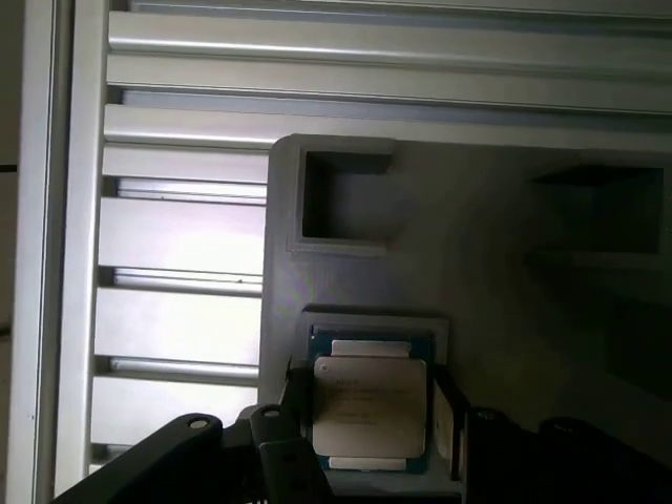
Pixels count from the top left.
Pixel x=550, y=306 is how far from the camera? Measure in inches.

approximately 6.7 in

Depth reading at the rectangular pocket at x=341, y=200? Measure in inches.

approximately 6.7 in

Give me the direct distance from pixel x=311, y=131 to the cpu at x=370, y=404. Measure in inches.

approximately 4.5 in

